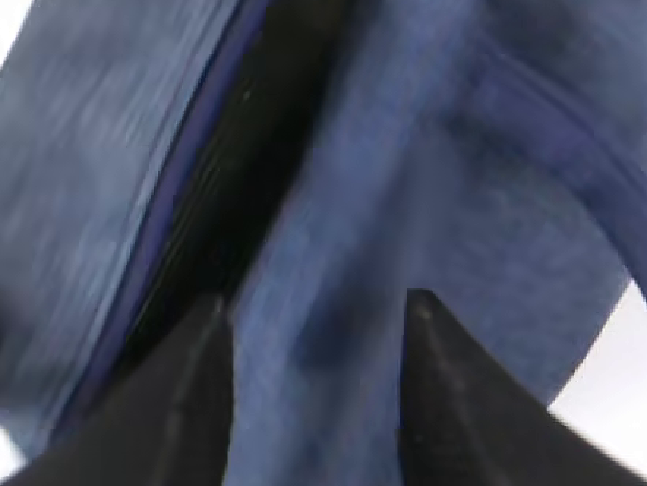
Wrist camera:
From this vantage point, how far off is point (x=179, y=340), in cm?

approximately 10 centimeters

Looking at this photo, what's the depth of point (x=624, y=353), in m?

approximately 0.29 meters

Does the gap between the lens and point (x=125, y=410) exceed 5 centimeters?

yep

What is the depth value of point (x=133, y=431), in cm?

approximately 8 centimeters

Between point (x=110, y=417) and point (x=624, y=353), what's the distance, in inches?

approximately 10 inches

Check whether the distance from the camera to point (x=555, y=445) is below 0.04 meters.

nope

